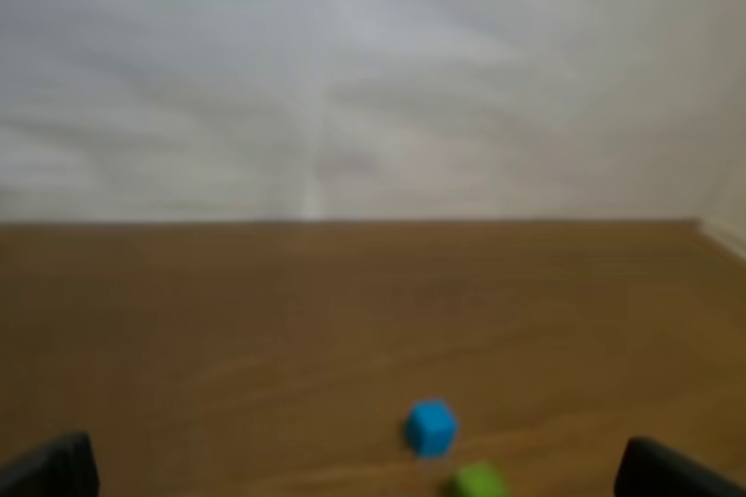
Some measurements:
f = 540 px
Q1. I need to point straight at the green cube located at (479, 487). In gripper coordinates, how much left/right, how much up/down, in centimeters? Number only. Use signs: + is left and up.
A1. -7.1, -20.5

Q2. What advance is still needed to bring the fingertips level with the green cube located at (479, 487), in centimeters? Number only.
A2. 18.0

